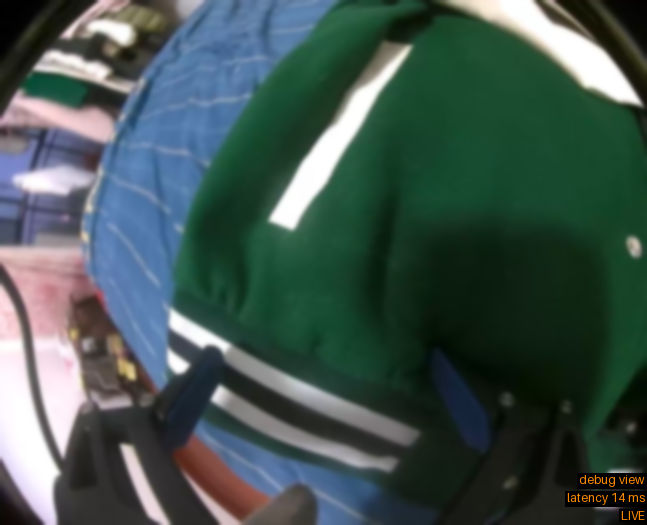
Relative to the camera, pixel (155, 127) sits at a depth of 20.9 cm.
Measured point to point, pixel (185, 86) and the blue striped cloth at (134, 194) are 13.8 cm apart.
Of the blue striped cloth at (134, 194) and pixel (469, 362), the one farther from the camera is the blue striped cloth at (134, 194).
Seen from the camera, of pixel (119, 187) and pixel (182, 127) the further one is pixel (119, 187).
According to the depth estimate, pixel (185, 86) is 19.1 cm from the camera.
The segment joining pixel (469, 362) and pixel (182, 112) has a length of 30.0 cm.
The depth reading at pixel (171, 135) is 18.3 cm.
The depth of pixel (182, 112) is 18.0 cm.
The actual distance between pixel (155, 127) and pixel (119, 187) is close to 10.1 cm.
